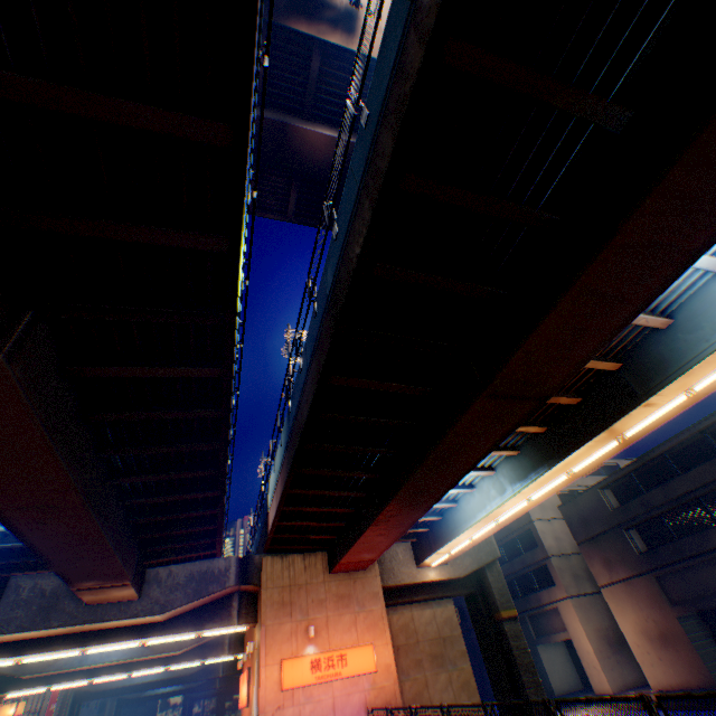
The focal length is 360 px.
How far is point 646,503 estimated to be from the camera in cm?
2436

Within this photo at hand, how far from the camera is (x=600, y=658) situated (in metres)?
26.5

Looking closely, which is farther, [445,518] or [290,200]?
[290,200]

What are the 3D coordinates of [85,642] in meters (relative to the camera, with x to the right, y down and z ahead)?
(-12.41, 12.97, 16.31)

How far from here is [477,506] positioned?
16.5 meters

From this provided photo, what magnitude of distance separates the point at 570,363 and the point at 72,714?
58.7m

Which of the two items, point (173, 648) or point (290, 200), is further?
point (173, 648)

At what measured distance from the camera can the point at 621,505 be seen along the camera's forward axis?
25.9m

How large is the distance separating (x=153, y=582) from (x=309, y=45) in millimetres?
26164

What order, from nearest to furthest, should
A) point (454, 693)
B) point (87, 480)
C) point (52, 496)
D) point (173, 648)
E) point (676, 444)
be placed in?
point (52, 496) < point (87, 480) < point (454, 693) < point (676, 444) < point (173, 648)

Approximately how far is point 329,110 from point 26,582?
26300 mm

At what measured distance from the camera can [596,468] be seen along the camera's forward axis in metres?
41.4

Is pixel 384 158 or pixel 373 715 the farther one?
pixel 373 715

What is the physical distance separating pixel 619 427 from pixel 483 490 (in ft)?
22.1

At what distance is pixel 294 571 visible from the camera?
749 inches

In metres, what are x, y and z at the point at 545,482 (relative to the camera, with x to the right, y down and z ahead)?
(7.32, 4.87, 13.98)

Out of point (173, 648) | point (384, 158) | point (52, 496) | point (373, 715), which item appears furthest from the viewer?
point (173, 648)

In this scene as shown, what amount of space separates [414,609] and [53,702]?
55.3m

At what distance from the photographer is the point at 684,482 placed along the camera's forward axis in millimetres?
22422

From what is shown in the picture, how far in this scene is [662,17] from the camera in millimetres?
4953

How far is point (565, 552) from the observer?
3169 cm

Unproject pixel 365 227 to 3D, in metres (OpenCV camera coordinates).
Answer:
(0.14, -2.46, 6.75)

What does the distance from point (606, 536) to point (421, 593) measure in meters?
15.6
